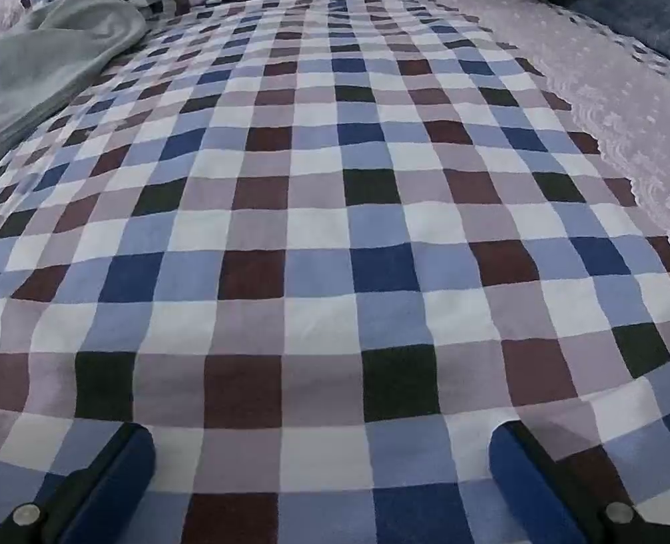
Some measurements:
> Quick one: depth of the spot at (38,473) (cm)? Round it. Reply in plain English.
Maybe 9 cm.
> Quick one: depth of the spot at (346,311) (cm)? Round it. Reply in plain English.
Maybe 13 cm.
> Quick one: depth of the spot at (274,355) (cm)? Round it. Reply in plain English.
Maybe 12 cm.
